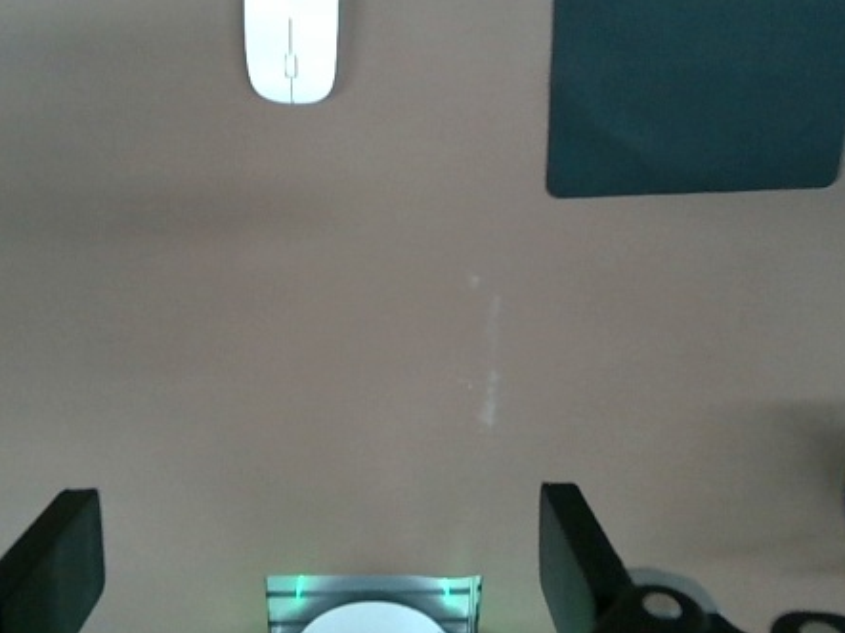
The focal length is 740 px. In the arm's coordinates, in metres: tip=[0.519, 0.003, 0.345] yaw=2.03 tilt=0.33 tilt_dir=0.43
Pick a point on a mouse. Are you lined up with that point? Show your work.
Mouse: pixel (289, 10)
Where the gripper would land: (358, 92)
Offset right in the image: about -0.040 m
Offset up in the image: about 0.056 m
Image right, in the arm's axes = (cos(yaw), sin(yaw)) = (cos(2.03), sin(2.03)) = (-0.443, 0.896)
Image up, in the arm's axes = (-sin(yaw), cos(yaw)) = (-0.896, -0.443)
Move = offset right * image right + offset up * image up = -0.040 * (-0.443, 0.896) + 0.056 * (-0.896, -0.443) = (-0.032, -0.061) m
New position = tip + move = (0.519, 0.003) + (-0.032, -0.061) = (0.487, -0.058) m
Length of the move = sqrt((-0.032)^2 + (-0.061)^2) = 0.069 m
Lined up (within 0.02 m)? 0.069 >= 0.02, so no
